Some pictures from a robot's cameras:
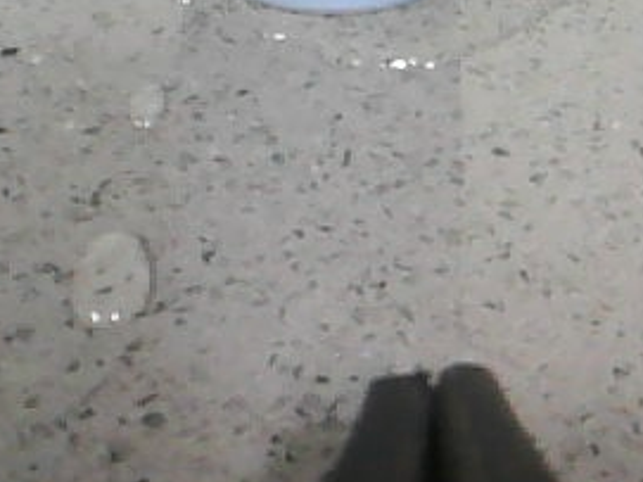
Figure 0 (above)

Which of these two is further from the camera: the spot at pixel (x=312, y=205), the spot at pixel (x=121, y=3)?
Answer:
The spot at pixel (x=121, y=3) sits farther back.
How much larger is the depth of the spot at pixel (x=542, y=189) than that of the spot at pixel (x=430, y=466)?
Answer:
About 9.7cm further away.
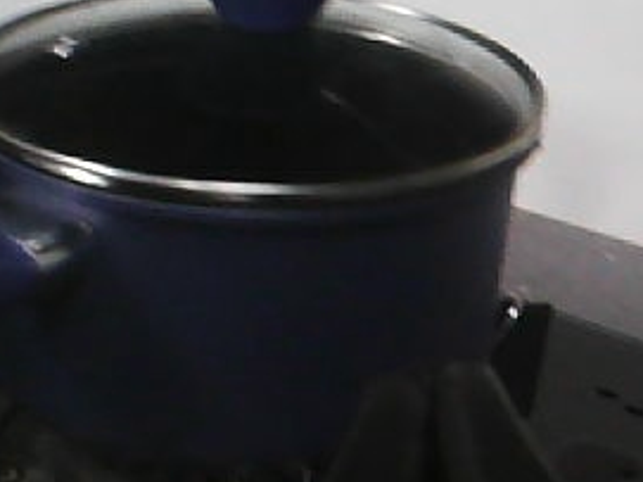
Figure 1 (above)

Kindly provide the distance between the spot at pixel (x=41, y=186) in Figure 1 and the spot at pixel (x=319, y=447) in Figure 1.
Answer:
Close to 9.7cm.
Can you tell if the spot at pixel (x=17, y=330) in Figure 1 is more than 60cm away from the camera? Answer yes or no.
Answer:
No.
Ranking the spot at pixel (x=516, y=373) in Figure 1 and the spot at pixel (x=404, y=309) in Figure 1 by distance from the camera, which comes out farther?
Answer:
My answer is the spot at pixel (x=516, y=373) in Figure 1.
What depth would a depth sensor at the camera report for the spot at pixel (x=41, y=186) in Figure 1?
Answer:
Close to 28.5cm.
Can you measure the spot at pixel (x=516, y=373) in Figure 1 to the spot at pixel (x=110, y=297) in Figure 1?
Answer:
Close to 17.4cm.
